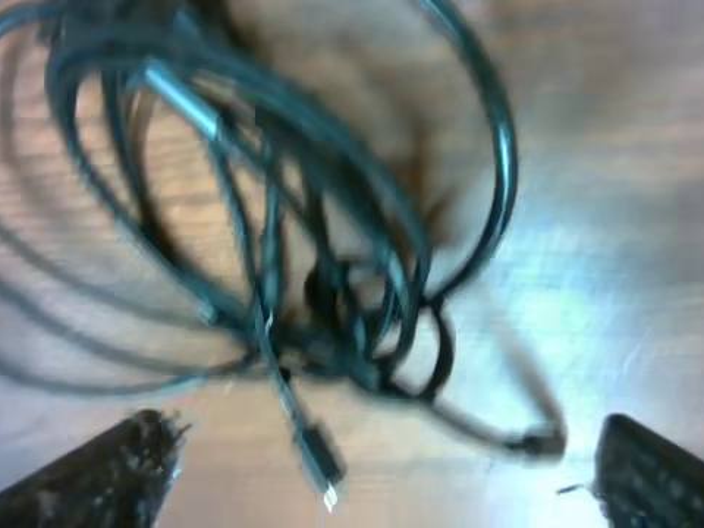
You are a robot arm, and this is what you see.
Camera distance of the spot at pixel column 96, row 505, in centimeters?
Roughly 7.1 centimeters.

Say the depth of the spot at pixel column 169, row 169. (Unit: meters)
Roughly 0.168 meters.

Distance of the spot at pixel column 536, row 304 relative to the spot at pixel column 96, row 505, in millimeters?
Roughly 131 millimeters.

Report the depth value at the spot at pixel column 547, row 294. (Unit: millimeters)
Roughly 151 millimeters.

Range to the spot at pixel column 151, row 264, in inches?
Roughly 7.8 inches.

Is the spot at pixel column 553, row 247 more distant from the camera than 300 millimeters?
No.

